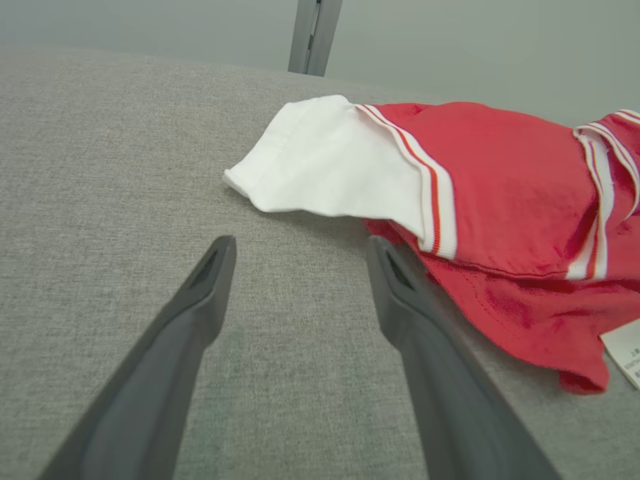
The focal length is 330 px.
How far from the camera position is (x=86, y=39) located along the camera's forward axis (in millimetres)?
494

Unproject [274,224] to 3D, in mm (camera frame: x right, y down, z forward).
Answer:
(-25, -9, 177)

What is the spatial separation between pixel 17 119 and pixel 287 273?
20.3 centimetres

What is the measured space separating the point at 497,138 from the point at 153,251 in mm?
226

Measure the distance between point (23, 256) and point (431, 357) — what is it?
165mm

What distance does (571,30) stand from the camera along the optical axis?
2.262 feet

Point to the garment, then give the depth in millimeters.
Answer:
(498, 201), 180 millimeters

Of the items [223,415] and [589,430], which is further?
[589,430]

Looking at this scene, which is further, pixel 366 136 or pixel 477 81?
pixel 477 81

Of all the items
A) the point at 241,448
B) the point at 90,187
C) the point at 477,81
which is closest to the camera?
the point at 241,448

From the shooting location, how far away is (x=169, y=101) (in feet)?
0.78

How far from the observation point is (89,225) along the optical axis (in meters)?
0.15

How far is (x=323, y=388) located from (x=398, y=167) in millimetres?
121

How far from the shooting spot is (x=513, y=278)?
6.50 inches

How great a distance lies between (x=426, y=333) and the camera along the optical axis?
7.5 centimetres

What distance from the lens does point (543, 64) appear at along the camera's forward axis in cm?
73.8

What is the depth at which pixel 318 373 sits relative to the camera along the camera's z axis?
5.30 inches

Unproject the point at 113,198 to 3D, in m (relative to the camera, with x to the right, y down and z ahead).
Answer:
(-0.109, -0.022, 0.162)
